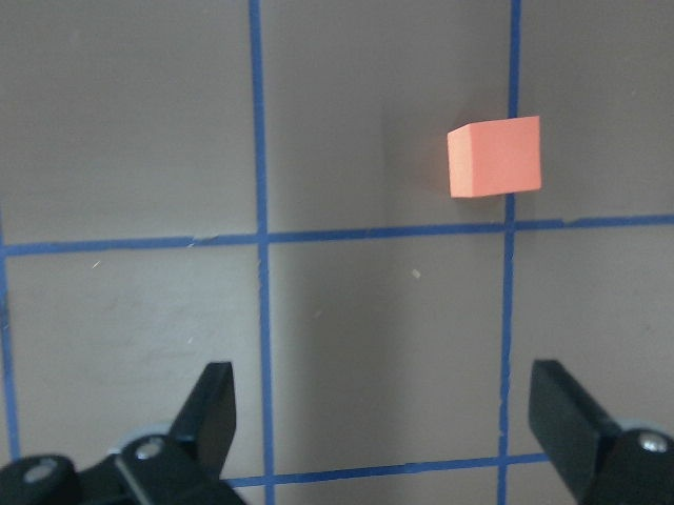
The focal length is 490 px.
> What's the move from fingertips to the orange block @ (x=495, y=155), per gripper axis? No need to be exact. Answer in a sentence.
The displacement from the fingertips to the orange block @ (x=495, y=155) in the end-effector frame is 11 cm to the right, 6 cm up and 28 cm forward.
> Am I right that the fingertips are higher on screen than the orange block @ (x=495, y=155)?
No.
